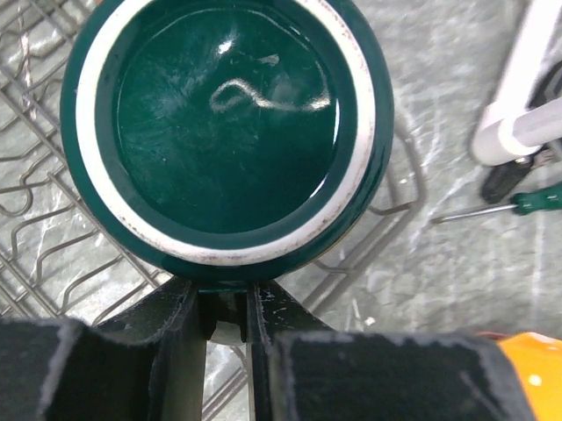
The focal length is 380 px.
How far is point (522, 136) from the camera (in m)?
0.272
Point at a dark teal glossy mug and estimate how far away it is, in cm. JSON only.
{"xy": [226, 107], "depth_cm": 9.5}
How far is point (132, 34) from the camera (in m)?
0.088
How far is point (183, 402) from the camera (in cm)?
6.1
